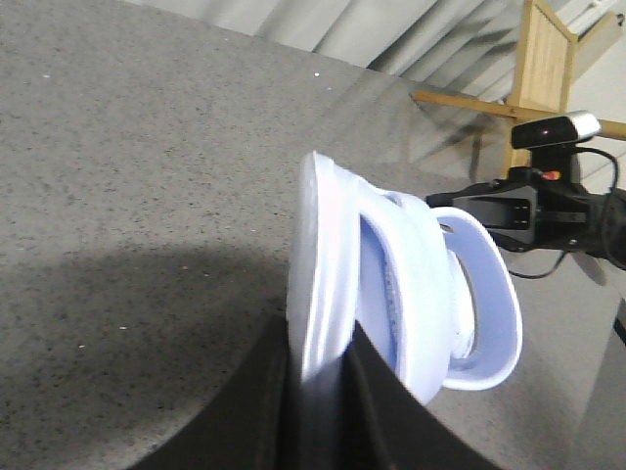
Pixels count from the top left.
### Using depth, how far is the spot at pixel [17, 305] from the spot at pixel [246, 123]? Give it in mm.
It's about 301 mm.

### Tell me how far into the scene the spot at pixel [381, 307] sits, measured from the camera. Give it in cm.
About 15.5 cm from the camera.

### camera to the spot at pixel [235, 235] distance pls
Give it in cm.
Somewhere near 40.8 cm.

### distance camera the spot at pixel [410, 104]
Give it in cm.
94.1 cm, roughly.

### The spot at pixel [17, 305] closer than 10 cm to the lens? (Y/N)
N

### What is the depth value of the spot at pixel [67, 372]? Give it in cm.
Depth: 26.2 cm.

